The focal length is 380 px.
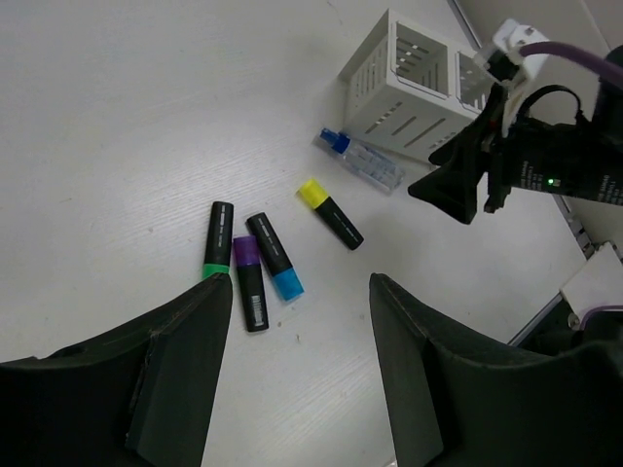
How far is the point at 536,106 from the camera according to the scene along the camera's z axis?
715 millimetres

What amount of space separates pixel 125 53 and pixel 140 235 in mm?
212

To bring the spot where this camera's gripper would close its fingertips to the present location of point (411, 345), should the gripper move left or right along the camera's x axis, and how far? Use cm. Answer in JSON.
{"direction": "right", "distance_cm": 2.8}

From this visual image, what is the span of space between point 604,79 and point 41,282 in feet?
1.55

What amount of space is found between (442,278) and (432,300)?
3.6 cm

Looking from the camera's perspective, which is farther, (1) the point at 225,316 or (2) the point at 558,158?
(2) the point at 558,158

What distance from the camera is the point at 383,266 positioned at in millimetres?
504

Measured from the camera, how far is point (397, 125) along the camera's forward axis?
1.583ft

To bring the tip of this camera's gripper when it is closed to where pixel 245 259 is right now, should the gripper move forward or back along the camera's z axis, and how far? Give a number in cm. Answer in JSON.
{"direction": "forward", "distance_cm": 26.5}

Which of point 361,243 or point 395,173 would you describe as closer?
point 361,243

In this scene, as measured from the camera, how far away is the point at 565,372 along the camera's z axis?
3.9 cm

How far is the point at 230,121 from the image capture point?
0.46m

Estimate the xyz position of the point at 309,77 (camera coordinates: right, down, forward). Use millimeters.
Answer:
(-7, -223, 524)

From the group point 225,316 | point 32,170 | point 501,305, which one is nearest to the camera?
point 225,316

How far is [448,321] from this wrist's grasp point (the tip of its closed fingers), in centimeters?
6.8

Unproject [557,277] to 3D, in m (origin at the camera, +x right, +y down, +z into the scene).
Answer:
(0.416, 0.066, 0.645)

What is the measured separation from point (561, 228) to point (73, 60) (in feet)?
2.54

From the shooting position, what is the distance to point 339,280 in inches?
18.60

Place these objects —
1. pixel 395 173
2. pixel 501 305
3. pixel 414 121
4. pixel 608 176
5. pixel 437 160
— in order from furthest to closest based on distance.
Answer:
pixel 501 305 > pixel 395 173 > pixel 414 121 > pixel 437 160 > pixel 608 176

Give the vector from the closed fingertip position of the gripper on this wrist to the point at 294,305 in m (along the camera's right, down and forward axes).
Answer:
(-0.017, 0.061, 0.292)

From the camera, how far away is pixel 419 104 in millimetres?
441

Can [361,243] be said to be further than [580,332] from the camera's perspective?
No

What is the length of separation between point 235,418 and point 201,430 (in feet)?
1.02

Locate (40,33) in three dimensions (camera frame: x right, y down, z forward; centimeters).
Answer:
(-28.7, -21.5, 39.5)

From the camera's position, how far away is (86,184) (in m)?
0.38

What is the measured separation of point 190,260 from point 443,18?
2.020ft

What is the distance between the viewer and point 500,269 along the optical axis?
0.59 metres
